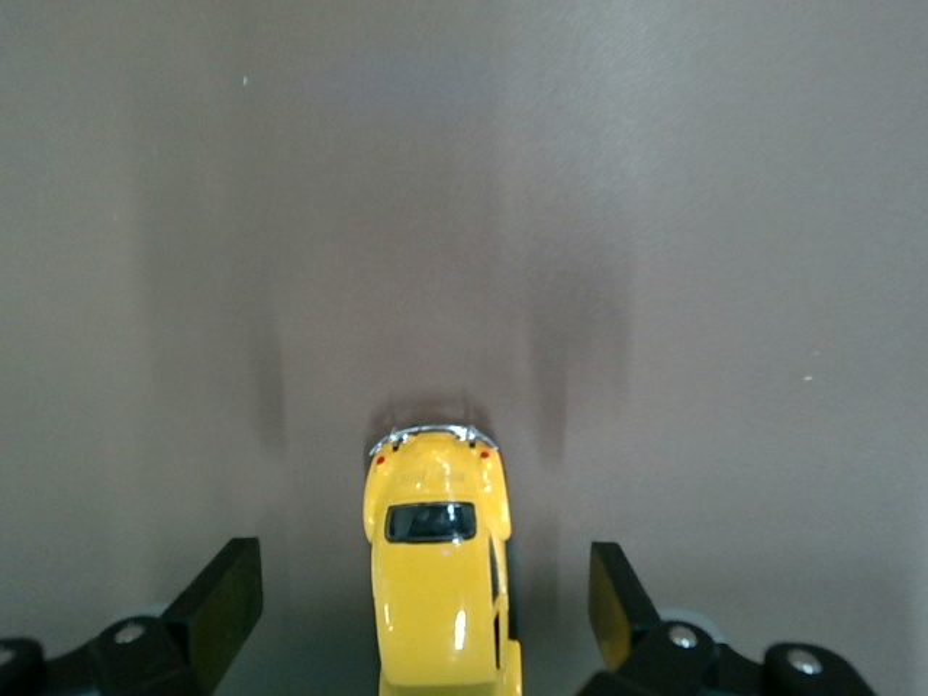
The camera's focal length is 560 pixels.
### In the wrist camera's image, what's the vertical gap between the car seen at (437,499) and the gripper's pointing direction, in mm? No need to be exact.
That's 17 mm up, gripper frame.

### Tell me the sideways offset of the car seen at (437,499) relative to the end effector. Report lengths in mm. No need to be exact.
Probably 2 mm right.

